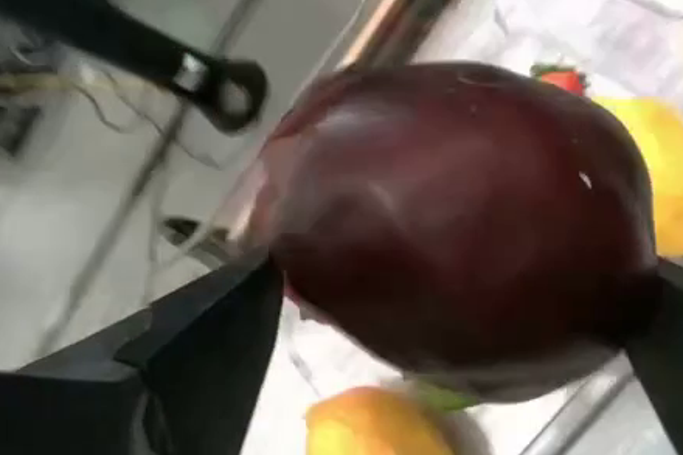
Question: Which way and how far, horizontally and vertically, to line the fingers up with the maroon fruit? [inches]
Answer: Right by 0.0 in, up by 1.0 in

